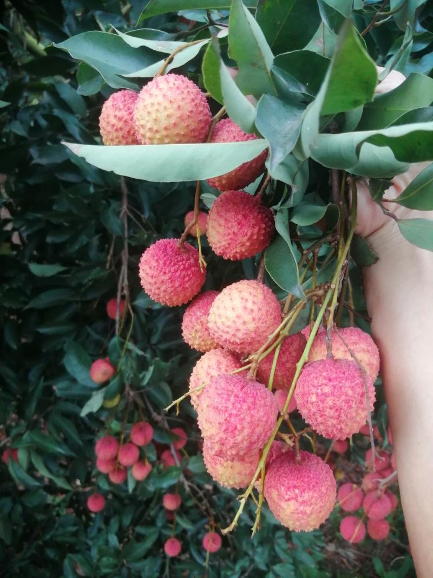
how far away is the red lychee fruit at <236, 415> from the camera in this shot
10.6 inches
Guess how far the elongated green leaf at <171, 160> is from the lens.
10.3 inches
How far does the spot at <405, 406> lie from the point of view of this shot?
13.3 inches
